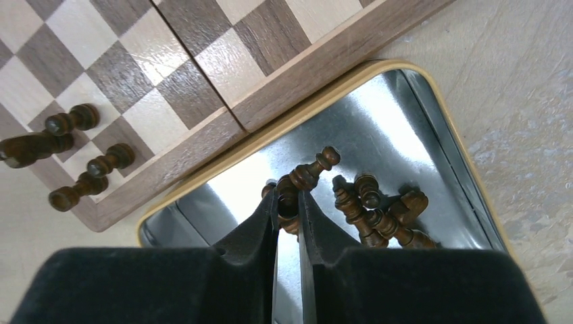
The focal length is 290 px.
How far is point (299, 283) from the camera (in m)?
0.24
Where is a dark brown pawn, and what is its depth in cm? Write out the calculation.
Pixel: (118, 158)
Edge pixels: (88, 172), (132, 150)
Span in pixels = √((132 − 88)² + (172 − 150)²) = 49 px
Physical span ≈ 2.8 cm
Depth = focal length × physical span ÷ span in pixels = 290 × 2.8 ÷ 49 = 16.6 cm
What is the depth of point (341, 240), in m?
0.08
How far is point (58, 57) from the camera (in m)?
0.17
